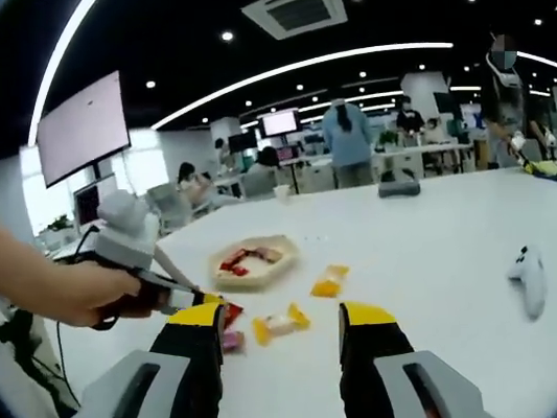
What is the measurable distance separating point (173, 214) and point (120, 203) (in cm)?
222.6

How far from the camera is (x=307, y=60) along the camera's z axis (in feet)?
10.296

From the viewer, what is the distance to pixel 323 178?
2783 millimetres

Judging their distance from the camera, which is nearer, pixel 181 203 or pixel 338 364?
pixel 338 364

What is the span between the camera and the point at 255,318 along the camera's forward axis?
0.301 m

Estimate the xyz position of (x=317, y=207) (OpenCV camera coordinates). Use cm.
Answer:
(15.1, -0.6, 85.4)

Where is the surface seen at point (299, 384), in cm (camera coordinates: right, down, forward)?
(2.1, 18.7, 18.1)

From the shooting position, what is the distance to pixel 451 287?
239mm

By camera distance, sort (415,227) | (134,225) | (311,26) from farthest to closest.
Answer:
(311,26)
(415,227)
(134,225)

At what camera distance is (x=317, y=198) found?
1007 mm

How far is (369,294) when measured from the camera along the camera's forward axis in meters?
0.302

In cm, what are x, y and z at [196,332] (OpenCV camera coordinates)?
(-3.4, 5.2, 7.7)

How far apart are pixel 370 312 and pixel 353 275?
0.299 metres

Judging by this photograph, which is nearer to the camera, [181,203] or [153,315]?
[153,315]

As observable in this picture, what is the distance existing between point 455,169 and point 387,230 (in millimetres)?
4101

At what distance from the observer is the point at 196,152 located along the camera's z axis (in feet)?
17.525

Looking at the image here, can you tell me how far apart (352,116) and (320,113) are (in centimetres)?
318.5

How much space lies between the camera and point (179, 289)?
0.217 metres

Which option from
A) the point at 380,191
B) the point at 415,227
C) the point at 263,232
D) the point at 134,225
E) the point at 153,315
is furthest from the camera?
the point at 380,191

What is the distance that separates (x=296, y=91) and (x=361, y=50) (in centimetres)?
226.8

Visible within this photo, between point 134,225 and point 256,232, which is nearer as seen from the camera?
point 134,225

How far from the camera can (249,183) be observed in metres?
2.394

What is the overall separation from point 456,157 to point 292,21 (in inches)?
144.49
